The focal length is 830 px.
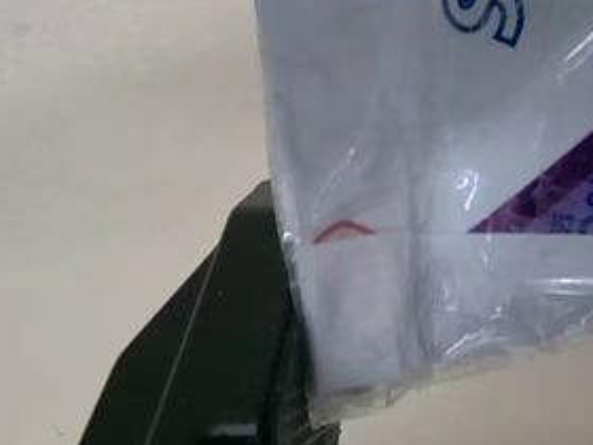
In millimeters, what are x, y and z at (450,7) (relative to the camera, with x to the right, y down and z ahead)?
(12, -17, 63)

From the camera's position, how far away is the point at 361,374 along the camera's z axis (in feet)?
0.231

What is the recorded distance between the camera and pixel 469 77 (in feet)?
0.211

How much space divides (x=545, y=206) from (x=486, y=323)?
1.1 cm

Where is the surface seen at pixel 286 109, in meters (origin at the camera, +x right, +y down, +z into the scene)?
(-0.001, -0.009, 0.066)

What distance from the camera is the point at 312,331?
0.070 meters

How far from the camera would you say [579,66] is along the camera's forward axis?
6.3cm

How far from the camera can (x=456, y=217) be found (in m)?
0.066

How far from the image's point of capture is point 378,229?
6.7cm

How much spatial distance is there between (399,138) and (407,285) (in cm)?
1.2

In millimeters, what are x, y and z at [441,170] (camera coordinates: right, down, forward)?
(12, -4, 66)

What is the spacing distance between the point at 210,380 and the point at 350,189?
0.018 meters

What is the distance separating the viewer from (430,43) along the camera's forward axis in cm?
6.4

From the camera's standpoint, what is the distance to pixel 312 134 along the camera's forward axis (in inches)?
2.61

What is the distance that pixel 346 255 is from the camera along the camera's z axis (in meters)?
0.068
